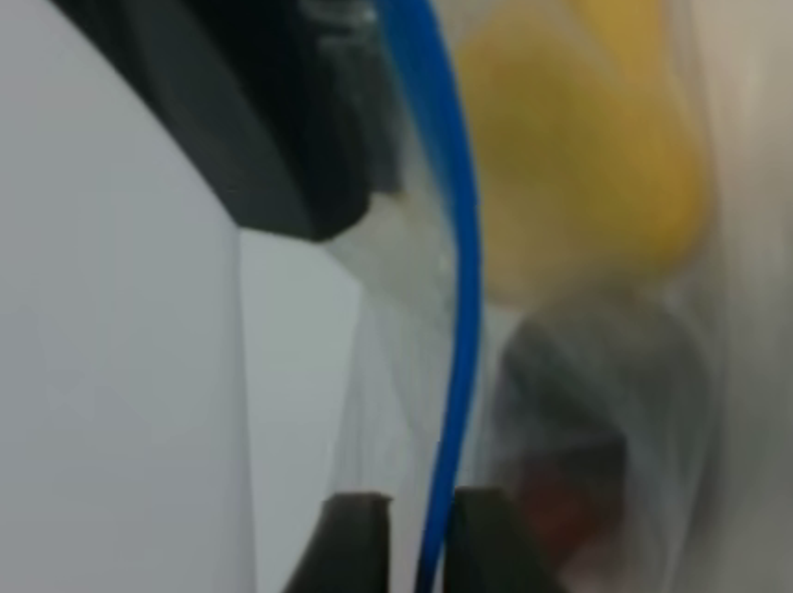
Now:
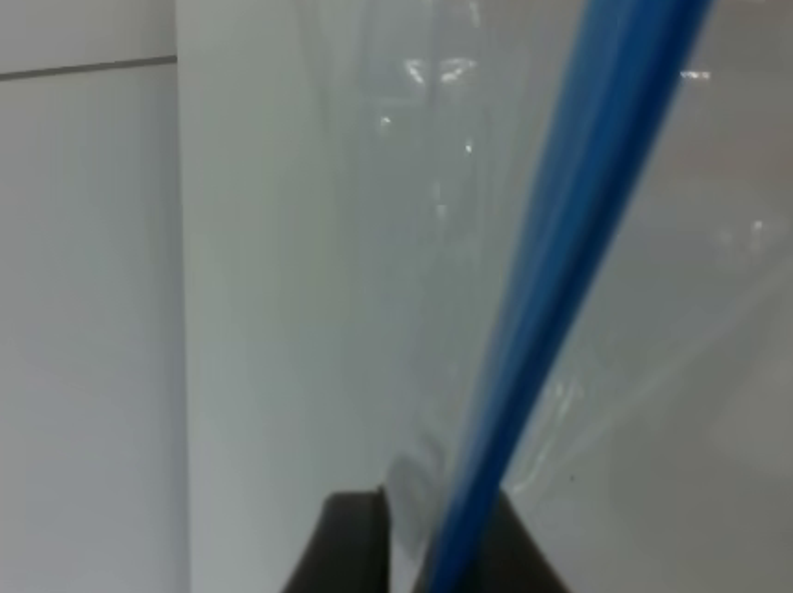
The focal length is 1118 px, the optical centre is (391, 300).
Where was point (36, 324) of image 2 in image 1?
out of view
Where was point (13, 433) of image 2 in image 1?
out of view
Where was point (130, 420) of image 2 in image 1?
out of view
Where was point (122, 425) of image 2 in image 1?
out of view
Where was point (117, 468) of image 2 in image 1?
out of view
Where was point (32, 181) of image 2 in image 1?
out of view
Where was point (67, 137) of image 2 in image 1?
out of view
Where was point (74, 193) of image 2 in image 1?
out of view
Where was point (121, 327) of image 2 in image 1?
out of view
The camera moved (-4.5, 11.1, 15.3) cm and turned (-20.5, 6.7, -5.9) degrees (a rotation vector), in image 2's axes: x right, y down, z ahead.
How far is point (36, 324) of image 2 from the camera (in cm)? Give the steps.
In image 1: out of view, so can't triangulate
Estimated depth ≈ 53.5 cm
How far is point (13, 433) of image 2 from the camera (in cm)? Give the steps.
In image 1: out of view, so can't triangulate
Estimated depth ≈ 56.3 cm
